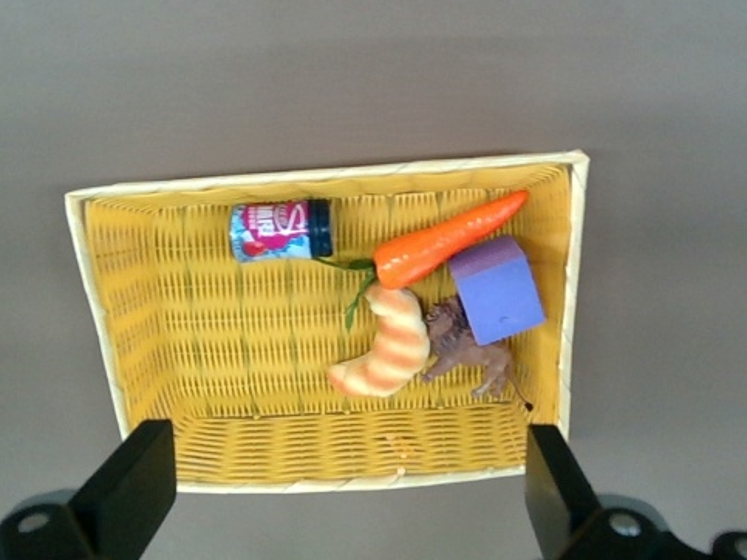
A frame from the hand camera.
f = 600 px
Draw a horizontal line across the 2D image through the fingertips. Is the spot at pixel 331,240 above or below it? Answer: In the 2D image, the spot at pixel 331,240 is above the fingertips.
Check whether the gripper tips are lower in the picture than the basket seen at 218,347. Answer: Yes.
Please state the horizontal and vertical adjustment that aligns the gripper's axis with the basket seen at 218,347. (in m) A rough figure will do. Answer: It's 0.15 m left and 0.10 m down in the gripper's frame.
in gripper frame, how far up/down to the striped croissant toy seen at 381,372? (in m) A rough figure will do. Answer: Shift 0.12 m down.
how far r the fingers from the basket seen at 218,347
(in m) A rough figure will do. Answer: 0.42 m in a straight line.
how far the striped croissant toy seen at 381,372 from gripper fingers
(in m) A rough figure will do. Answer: Roughly 0.37 m.
